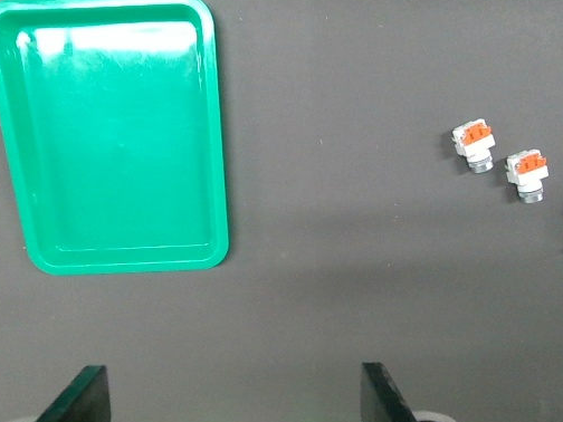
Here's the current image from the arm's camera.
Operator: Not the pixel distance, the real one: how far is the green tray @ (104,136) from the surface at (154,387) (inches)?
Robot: 14.8 inches
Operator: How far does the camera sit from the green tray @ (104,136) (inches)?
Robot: 21.3 inches
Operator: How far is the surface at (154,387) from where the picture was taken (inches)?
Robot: 25.1 inches
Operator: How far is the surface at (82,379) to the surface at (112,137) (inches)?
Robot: 18.1 inches
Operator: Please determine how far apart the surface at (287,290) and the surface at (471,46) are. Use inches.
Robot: 15.3 inches
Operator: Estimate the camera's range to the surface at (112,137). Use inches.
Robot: 21.4 inches
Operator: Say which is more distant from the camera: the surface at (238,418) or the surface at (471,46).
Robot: the surface at (238,418)
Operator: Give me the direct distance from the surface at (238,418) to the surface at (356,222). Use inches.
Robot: 14.1 inches
